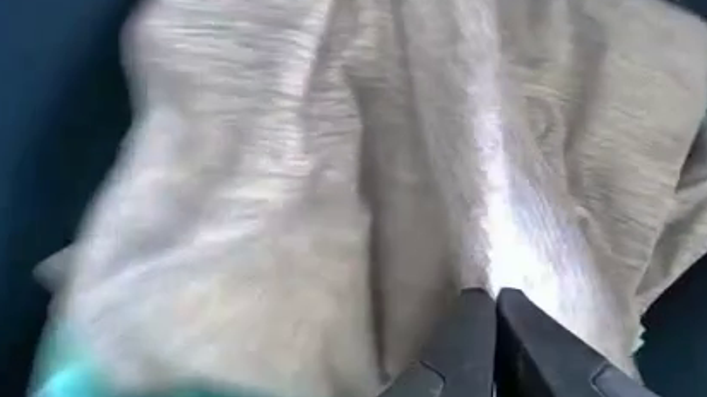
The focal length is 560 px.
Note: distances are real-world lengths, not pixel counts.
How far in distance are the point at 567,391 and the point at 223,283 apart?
0.092 m

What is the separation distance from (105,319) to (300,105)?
68 millimetres

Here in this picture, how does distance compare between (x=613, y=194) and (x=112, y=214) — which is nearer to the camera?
(x=112, y=214)

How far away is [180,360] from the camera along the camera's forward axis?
0.415 feet

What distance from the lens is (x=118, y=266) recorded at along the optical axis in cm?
12.9

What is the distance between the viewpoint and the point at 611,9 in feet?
0.704

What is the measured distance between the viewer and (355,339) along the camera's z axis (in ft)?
0.455

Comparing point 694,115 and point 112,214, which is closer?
point 112,214

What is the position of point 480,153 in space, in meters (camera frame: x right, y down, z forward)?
(0.029, -0.010, 0.126)

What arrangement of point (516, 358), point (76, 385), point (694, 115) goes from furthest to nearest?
point (694, 115) → point (76, 385) → point (516, 358)

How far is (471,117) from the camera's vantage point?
130 mm

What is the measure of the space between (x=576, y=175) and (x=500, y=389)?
16.0 cm

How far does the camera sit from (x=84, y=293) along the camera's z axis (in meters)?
0.125

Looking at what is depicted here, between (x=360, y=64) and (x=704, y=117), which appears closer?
(x=360, y=64)

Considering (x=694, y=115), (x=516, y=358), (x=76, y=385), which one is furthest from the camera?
(x=694, y=115)

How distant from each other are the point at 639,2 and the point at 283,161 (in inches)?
6.44

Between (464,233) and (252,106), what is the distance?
2.55 inches

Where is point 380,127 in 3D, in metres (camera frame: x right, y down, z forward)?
(0.008, -0.019, 0.148)

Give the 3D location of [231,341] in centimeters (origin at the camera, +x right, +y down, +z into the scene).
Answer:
(-2.8, 3.3, 13.2)

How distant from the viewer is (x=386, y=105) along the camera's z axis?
148 millimetres

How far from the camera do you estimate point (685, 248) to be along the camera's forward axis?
22.9 centimetres

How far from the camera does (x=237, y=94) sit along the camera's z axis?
14.7 centimetres

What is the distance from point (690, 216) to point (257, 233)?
0.630ft
